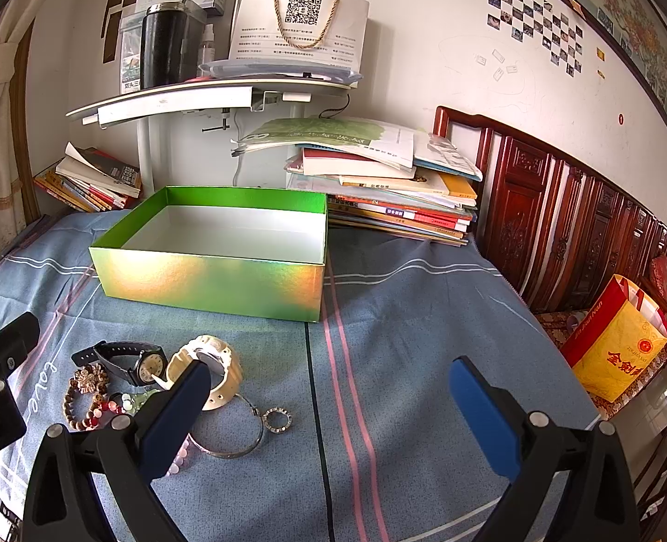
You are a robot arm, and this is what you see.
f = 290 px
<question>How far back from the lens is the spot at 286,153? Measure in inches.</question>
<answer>24.2 inches</answer>
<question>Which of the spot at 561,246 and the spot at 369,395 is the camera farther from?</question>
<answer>the spot at 561,246</answer>
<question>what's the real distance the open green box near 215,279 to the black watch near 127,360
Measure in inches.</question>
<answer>4.9 inches</answer>
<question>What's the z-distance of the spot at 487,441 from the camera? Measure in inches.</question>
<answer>2.7 inches</answer>
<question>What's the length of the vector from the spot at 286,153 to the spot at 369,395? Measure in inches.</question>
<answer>22.1 inches</answer>
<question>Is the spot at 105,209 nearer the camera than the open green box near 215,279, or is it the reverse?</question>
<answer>the open green box near 215,279</answer>
